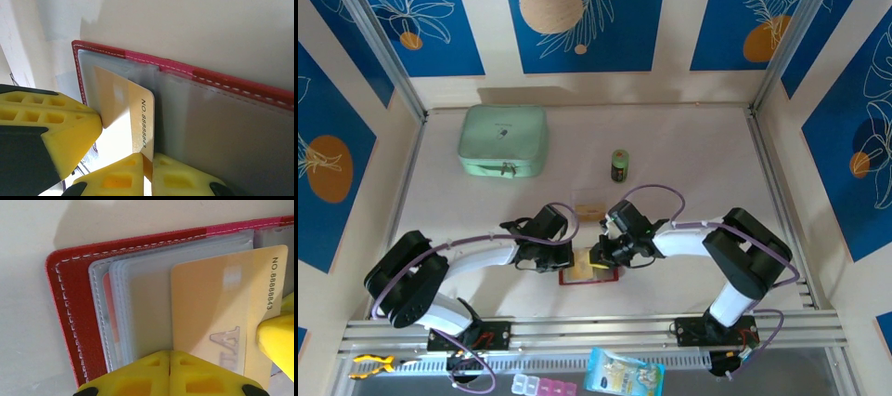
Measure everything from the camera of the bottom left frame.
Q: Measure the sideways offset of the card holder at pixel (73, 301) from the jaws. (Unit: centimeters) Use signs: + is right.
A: -3.1
